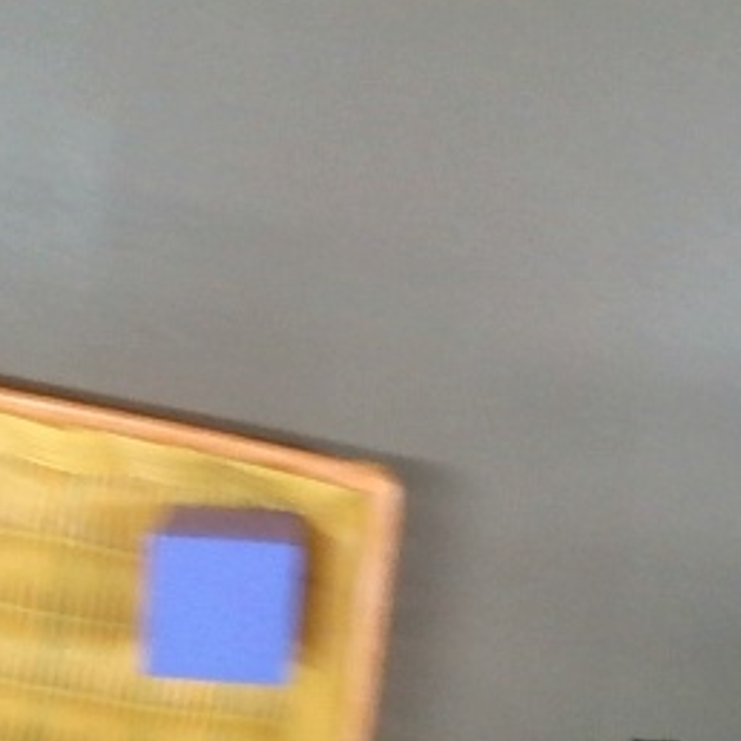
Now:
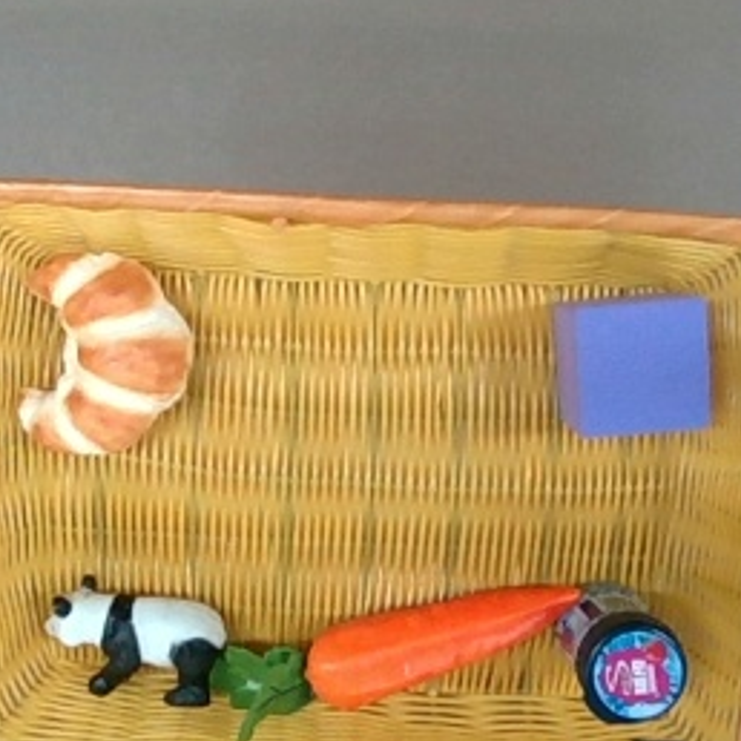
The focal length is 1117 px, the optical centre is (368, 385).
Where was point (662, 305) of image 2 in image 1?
[255, 549]
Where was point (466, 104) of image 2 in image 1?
[112, 274]
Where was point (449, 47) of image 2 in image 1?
[102, 209]
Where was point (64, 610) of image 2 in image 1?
out of view
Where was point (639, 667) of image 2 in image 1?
out of view
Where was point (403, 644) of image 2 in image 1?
out of view
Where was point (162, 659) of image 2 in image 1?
out of view
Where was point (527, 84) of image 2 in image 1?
[181, 263]
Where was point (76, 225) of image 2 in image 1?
out of view
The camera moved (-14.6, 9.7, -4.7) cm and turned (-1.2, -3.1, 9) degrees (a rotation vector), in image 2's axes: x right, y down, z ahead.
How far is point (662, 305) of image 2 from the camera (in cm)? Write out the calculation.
Same point in image 1: (255, 549)
Lens distortion: small
Without the rotation = (255, 549) rotated by (1.2, 3.1, -9) degrees = (341, 536)
Shift in x = 341 - 662 = -321 px
Pixels from centre = 341 - 368 = -27 px
Depth = (focal length · move right - pixels from centre · move ahead) / shift = (1117 · (-14.6) - (-27) · (-4.7)) / (-321) = (-16308.2 - 126.9) / (-321) = -16435.1 / (-321) = 51.2 cm
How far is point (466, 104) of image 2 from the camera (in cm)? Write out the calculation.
Same point in image 1: (112, 274)
Lens distortion: small
Without the rotation = (112, 274) rotated by (1.2, 3.1, -9) degrees = (158, 288)
Shift in x = 158 - 466 = -308 px
Pixels from centre = 158 - 368 = -210 px
Depth = (focal length · move right - pixels from centre · move ahead) / shift = (1117 · (-14.6) - (-210) · (-4.7)) / (-308) = (-16308.2 - 987) / (-308) = -17295.2 / (-308) = 56.2 cm
